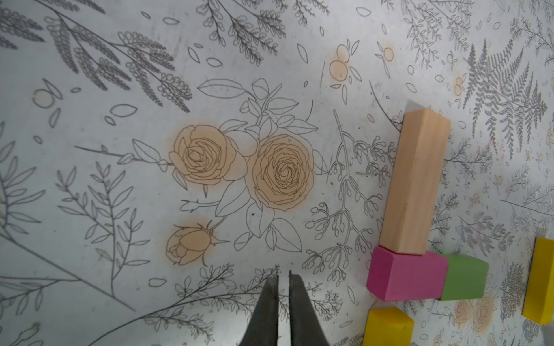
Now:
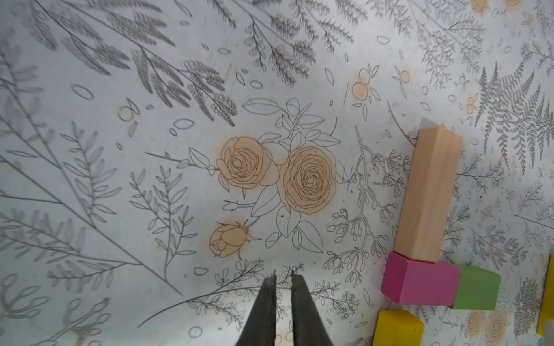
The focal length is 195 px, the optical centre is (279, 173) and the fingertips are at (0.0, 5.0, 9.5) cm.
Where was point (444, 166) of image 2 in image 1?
[431, 152]
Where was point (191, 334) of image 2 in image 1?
out of view
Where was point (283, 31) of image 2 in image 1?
out of view
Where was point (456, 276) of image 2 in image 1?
[444, 267]
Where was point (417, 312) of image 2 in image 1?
[404, 306]
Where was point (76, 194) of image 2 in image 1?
out of view
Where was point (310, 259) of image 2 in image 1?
[287, 260]
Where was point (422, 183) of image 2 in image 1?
[408, 171]
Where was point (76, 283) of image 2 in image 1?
out of view
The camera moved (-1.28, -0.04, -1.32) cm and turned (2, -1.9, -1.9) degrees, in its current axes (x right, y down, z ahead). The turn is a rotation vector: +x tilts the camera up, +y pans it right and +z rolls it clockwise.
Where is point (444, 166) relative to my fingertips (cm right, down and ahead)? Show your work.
Same point in image 1: (431, 152)
Lens distortion: small
With the camera's turn undone = (431, 152) rotated by (-2, 1.9, 1.9) degrees = (442, 164)
Shift in x = 442 - 444 = -2 px, too small to triangulate
Depth ≈ 13.6 cm
Right of the camera = (x - centre x) × depth / focal length = (444 - 279) × 13.6 / 195 = 11.5 cm
Down from the camera = (y - centre y) × depth / focal length = (166 - 173) × 13.6 / 195 = -0.5 cm
From the fingertips = (right, down, depth) - fingertips = (11.5, -0.5, 13.6) - (0.0, 5.0, 9.5) = (11.5, -5.5, 4.1) cm
Is that point where the fingertips would close? no
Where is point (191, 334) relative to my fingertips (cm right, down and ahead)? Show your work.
Same point in image 1: out of view, so can't triangulate
Depth ≈ 10.0 cm
Right of the camera ≈ -4.5 cm
Down from the camera ≈ 7.7 cm
From the fingertips = (right, down, depth) - fingertips = (-4.5, 7.7, 10.0) - (0.0, 5.0, 9.5) = (-4.5, 2.7, 0.5) cm
Is that point where the fingertips would close? no
